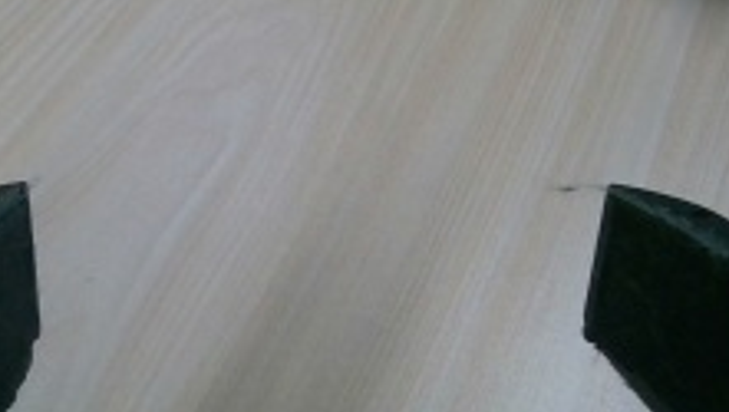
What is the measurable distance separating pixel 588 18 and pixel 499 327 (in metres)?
0.129

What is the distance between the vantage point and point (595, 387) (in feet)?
0.696

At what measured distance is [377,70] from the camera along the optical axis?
0.248 metres

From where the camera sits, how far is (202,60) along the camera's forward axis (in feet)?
0.780

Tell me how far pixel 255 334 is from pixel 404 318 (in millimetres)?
43

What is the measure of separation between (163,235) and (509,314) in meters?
0.103

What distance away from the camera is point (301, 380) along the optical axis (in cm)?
19.7

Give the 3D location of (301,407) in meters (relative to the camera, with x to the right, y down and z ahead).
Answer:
(-0.017, 0.054, 0.194)

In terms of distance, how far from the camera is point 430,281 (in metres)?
0.217

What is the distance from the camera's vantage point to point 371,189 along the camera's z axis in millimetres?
227

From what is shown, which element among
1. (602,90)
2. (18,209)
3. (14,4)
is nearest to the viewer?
(18,209)

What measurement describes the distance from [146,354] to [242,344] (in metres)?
0.026

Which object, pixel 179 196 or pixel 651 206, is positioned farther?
pixel 179 196

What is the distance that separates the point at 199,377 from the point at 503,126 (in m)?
0.128

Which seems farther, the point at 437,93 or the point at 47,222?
the point at 437,93

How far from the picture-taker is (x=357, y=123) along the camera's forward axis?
237 millimetres

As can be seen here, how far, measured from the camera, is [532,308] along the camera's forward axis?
0.219 m

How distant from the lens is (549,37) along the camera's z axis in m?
0.269

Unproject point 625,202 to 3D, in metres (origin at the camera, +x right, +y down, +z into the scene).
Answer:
(0.032, -0.001, 0.095)

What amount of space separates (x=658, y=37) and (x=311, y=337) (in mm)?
172

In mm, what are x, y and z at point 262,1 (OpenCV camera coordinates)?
(-37, -74, 254)

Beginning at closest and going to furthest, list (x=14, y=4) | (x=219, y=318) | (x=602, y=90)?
(x=219, y=318), (x=14, y=4), (x=602, y=90)
